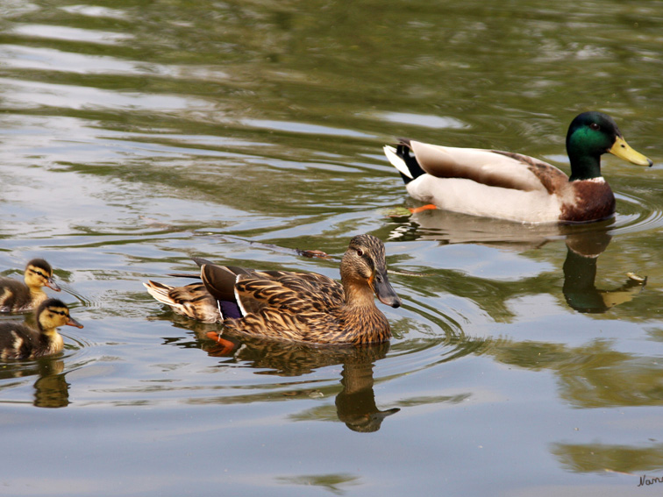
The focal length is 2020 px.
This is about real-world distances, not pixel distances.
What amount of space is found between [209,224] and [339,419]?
7.08m

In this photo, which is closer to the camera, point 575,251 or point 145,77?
point 575,251

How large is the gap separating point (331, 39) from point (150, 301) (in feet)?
62.0

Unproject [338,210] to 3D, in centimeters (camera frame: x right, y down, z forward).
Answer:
(6, -36, 1936)

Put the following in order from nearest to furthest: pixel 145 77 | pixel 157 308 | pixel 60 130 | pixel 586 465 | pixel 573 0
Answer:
pixel 586 465 < pixel 157 308 < pixel 60 130 < pixel 145 77 < pixel 573 0

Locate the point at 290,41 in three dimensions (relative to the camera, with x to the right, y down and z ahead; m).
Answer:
(-0.66, -3.35, 32.71)

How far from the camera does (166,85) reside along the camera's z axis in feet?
91.8

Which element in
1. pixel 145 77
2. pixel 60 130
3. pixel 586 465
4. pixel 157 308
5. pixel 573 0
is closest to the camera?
pixel 586 465

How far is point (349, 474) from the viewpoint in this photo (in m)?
9.83

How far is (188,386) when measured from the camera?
1163 cm

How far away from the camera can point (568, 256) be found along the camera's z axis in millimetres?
17703

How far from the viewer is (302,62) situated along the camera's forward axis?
30.8 metres

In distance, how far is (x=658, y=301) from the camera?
15.1 m

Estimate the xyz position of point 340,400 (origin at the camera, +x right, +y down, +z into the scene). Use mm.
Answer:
(53, 867, 11548)

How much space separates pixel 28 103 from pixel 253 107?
9.88 feet

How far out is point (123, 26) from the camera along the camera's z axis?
110ft

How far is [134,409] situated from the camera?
10961 mm

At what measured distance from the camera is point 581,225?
1992cm

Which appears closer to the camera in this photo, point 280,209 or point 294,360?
point 294,360

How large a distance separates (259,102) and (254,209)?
7.99 metres

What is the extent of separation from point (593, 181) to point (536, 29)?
44.2ft

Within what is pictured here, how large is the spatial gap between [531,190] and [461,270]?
159 inches

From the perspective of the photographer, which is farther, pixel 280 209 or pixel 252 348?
pixel 280 209
